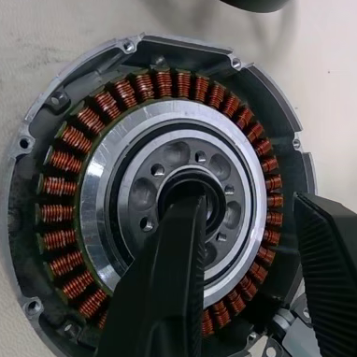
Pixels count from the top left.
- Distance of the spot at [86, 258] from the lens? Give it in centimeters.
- 9.3 cm.
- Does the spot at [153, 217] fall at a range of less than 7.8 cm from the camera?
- No.
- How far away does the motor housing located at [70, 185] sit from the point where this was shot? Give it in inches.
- 3.7 in.
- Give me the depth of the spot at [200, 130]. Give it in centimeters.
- 10.4 cm.
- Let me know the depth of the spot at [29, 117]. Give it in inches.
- 3.5 in.
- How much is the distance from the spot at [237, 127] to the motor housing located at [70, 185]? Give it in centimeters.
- 5.1 cm.
